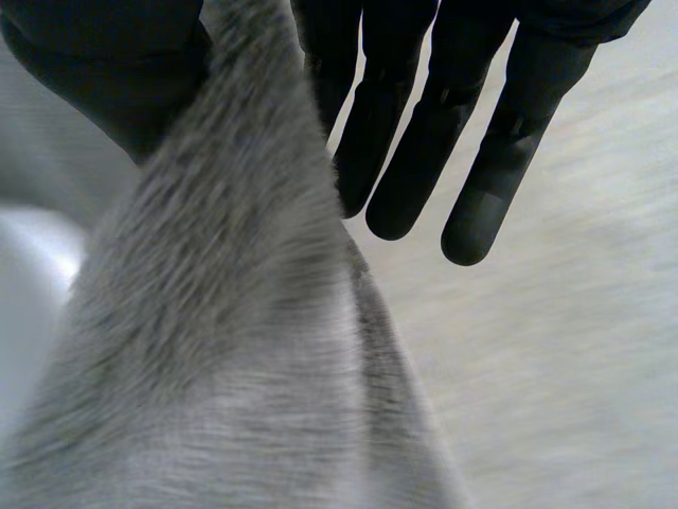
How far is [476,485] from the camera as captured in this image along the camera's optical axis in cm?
52.8

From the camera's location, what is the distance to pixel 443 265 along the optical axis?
571mm

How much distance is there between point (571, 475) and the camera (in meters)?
0.508

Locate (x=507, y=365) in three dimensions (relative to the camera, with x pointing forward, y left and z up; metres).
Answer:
(0.538, -0.223, -0.148)

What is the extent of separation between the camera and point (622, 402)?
509mm

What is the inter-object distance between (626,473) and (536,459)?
0.330 feet

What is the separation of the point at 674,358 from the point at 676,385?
0.103 ft

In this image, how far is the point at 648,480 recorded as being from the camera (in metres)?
0.492

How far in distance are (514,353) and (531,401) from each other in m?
0.062

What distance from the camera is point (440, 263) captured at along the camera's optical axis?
57.2 cm

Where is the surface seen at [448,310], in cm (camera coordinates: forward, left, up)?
(56.4, -15.3, -8.0)

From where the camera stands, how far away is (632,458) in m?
0.499

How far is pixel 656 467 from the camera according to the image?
0.494 meters

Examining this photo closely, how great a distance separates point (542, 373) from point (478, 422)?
104 millimetres
